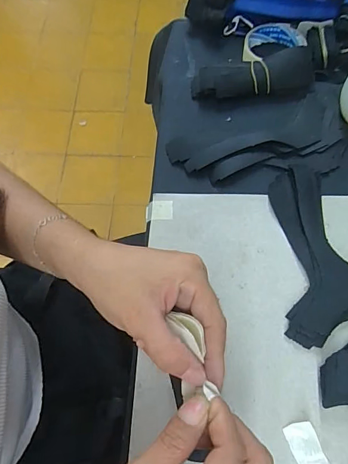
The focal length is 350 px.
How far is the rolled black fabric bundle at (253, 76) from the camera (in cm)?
43.5
